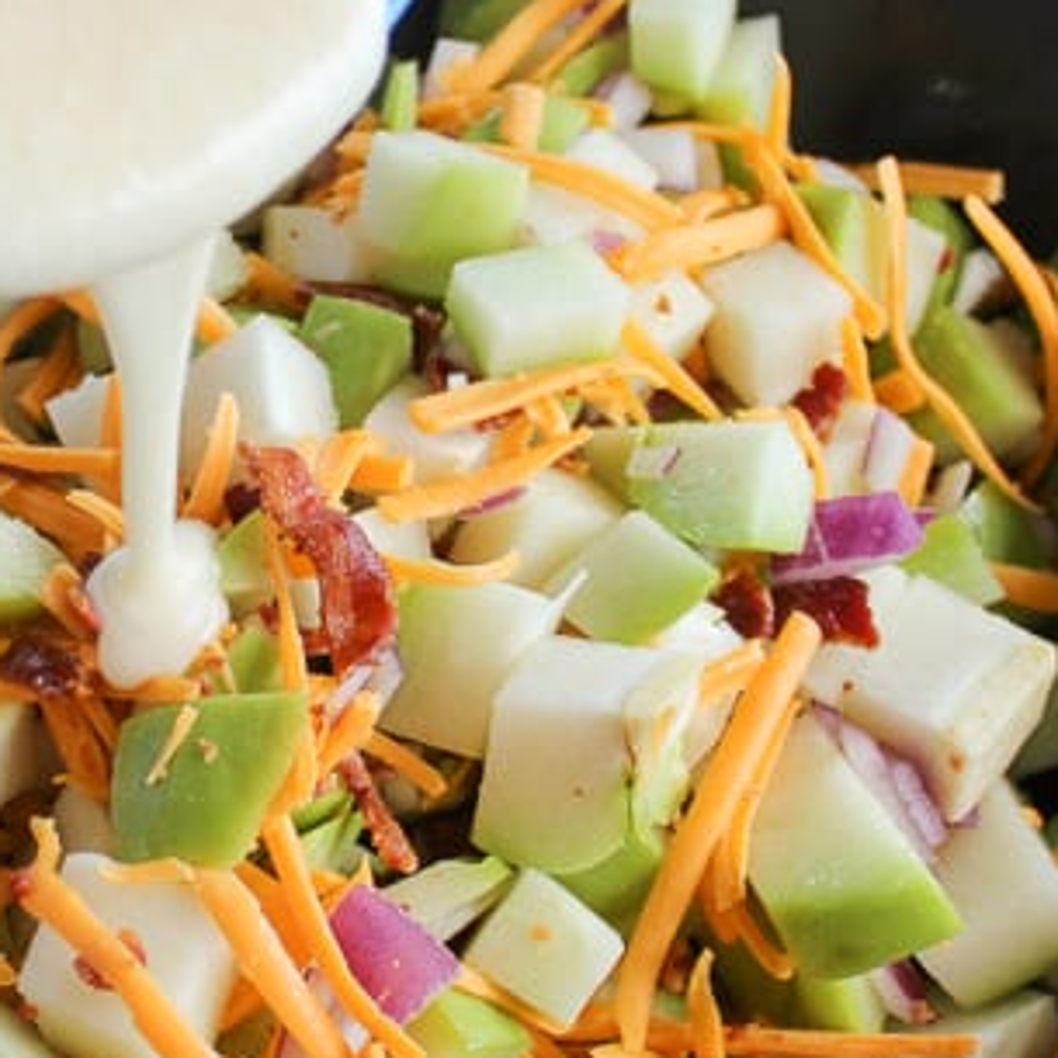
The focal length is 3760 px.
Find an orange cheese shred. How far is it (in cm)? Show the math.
Pixel: (712, 816)
Edge pixels: (619, 1031), (806, 615)
Span in pixels = √((806 - 619)² + (1031 - 615)²) = 456 px
Physical span ≈ 5.1 cm
Depth = focal length × physical span / span in pixels = 3760 × 5.1 / 456 = 42.1 cm
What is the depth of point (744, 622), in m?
0.437
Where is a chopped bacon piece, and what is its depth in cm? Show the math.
Pixel: (331, 556)
Edge pixels: (268, 449), (379, 650)
Span in pixels = √((379 - 268)² + (650 - 449)²) = 230 px
Physical span ≈ 2.5 cm
Depth = focal length × physical span / span in pixels = 3760 × 2.5 / 230 = 40.9 cm
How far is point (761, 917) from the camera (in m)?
0.428
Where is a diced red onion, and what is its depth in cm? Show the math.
Pixel: (851, 535)
Edge pixels: (771, 570), (914, 511)
Span in pixels = √((914 - 771)² + (570 - 511)²) = 155 px
Physical span ≈ 1.8 cm
Depth = focal length × physical span / span in pixels = 3760 × 1.8 / 155 = 43.7 cm
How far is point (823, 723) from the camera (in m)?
0.434
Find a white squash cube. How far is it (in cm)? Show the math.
Pixel: (941, 685)
Edge pixels: (868, 605), (1021, 744)
Span in pixels = √((1021 - 868)² + (744 - 605)²) = 207 px
Physical span ≈ 2.4 cm
Depth = focal length × physical span / span in pixels = 3760 × 2.4 / 207 = 43.6 cm
